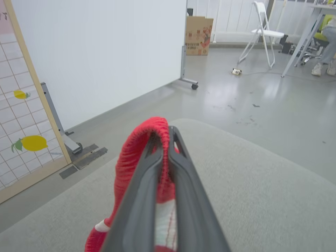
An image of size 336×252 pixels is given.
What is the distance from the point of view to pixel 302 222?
32.5 centimetres

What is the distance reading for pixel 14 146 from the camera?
602 mm

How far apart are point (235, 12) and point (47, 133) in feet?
10.851

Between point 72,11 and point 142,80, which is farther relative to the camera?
point 142,80

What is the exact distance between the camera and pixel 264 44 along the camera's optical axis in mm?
2182

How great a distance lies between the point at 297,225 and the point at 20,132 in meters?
0.852

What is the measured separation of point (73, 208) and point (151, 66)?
43.33 inches

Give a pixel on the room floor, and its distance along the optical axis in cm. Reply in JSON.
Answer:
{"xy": [268, 105], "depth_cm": 147.1}

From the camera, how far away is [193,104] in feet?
4.694

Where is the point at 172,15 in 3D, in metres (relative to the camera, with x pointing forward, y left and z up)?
(1.184, -0.028, 0.789)

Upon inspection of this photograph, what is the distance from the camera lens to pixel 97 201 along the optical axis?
32.6 centimetres

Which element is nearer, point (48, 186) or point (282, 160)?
point (282, 160)

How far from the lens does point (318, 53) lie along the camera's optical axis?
2614 mm

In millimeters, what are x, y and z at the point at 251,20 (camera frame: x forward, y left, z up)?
(2923, -1446, 1840)

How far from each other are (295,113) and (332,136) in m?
0.278

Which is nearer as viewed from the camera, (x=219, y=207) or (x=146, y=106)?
(x=219, y=207)

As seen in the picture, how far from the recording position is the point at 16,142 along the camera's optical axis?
1.978 ft

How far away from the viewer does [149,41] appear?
1125 millimetres
